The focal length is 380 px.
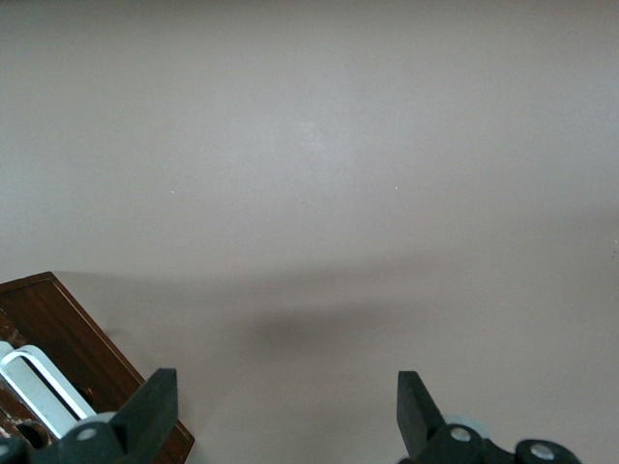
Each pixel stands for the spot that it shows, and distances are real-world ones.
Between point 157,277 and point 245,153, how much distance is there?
0.237 metres

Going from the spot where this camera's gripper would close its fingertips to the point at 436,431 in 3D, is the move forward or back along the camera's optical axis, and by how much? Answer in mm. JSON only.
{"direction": "back", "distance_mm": 54}

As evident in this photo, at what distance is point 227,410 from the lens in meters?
0.619

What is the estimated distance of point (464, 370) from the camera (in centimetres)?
60.5

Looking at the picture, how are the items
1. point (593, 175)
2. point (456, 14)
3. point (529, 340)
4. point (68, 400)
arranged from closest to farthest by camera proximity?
point (68, 400) < point (456, 14) < point (593, 175) < point (529, 340)

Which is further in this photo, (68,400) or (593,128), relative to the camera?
(593,128)

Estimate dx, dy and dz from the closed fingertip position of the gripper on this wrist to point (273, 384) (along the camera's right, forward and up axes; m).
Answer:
(-0.051, 0.446, -0.187)

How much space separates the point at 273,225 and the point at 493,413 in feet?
1.564

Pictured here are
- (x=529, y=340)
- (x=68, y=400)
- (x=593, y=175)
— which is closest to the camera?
(x=68, y=400)

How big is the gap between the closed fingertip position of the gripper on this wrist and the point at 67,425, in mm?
404

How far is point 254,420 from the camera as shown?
0.621m

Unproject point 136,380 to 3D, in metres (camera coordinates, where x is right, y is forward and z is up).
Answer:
(-0.277, 0.589, -0.226)

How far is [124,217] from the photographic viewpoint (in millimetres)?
564

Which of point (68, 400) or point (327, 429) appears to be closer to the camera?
point (68, 400)

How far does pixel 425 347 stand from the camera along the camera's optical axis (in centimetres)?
59.9

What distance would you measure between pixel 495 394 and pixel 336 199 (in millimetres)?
415

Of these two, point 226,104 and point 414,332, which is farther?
point 414,332

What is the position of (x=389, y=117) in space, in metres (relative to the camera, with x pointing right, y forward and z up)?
(0.112, 0.543, 0.174)

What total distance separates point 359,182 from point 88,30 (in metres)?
0.440

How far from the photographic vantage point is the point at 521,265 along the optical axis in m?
0.577

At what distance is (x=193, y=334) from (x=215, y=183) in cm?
24.4

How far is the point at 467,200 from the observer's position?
561 millimetres

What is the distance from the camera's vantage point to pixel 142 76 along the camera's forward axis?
0.534 m

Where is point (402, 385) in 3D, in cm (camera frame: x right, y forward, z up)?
(3.3, 13.8, -5.4)

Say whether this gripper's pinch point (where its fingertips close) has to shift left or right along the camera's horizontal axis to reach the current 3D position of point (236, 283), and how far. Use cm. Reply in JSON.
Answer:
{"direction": "left", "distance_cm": 10.5}

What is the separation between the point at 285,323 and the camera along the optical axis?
59.2 centimetres

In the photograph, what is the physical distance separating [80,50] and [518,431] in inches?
35.44
